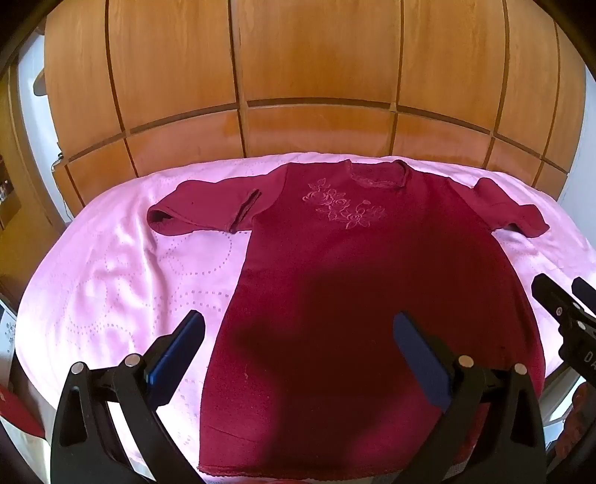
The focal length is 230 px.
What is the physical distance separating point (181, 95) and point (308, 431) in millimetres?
653

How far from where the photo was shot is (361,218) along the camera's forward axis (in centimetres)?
33.6

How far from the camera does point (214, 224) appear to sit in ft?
1.058

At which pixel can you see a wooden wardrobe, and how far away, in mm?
(317, 75), 406 mm

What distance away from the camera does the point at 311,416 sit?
0.521 feet

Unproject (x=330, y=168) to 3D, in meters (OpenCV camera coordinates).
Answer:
(0.066, -0.155, 0.436)

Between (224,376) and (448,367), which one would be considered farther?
(224,376)

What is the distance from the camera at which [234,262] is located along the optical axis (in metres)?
0.301

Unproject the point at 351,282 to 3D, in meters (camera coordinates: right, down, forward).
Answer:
(0.065, 0.043, 0.261)

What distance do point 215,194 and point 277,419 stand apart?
34.7 cm

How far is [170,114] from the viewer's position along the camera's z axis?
0.442m

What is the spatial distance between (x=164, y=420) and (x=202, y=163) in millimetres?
546

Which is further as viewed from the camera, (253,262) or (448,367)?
(253,262)

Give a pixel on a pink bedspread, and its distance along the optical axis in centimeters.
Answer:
(112, 268), 27.8 centimeters

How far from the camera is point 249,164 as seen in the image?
1.611 ft

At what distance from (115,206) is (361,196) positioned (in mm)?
530

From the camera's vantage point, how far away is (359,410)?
16.0cm

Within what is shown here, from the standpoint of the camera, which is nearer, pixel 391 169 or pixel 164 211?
pixel 164 211

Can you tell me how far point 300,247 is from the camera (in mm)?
302
